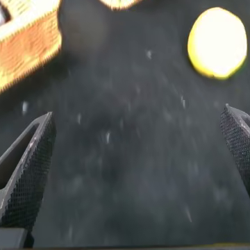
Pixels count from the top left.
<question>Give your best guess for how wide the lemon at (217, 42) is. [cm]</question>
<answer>7</answer>
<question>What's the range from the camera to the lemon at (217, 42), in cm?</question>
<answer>26</answer>
